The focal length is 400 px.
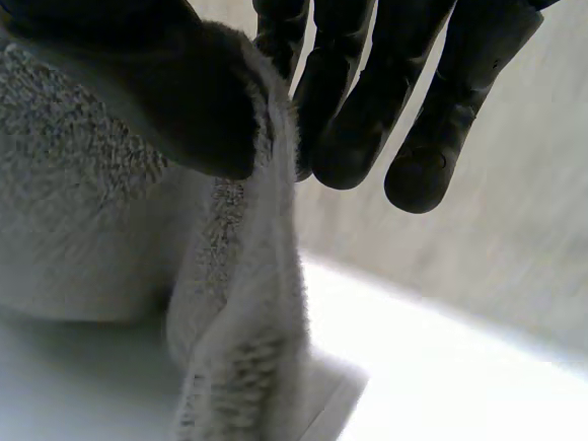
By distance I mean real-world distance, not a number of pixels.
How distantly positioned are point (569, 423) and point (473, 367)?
98 millimetres

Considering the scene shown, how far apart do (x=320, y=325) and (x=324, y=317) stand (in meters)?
0.025

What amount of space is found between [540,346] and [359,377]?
1.169ft

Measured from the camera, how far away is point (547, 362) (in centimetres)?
53.8

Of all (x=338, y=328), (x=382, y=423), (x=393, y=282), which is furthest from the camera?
(x=393, y=282)

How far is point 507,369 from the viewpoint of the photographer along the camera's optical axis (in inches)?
19.25

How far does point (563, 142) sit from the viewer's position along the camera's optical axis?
1.797 ft

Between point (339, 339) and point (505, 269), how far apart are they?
1.009ft

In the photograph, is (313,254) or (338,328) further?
(313,254)

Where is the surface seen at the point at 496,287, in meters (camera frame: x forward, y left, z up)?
(0.604, -0.304, -0.100)

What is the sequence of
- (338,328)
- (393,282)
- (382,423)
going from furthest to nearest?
1. (393,282)
2. (338,328)
3. (382,423)

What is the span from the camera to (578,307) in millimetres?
563

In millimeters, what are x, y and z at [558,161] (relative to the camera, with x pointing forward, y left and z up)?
(553, -366, 82)

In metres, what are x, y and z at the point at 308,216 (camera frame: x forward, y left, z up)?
(0.717, -0.026, 0.008)

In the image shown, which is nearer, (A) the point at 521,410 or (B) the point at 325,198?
(A) the point at 521,410

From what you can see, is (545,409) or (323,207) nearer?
(545,409)

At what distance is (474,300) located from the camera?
0.618 metres

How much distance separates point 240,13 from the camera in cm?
72.7

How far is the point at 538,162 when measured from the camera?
0.562 metres

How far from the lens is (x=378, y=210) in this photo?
0.664 metres

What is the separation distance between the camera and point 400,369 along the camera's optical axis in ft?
1.396

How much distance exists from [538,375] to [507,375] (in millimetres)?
55

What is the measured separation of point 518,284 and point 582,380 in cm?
13.9
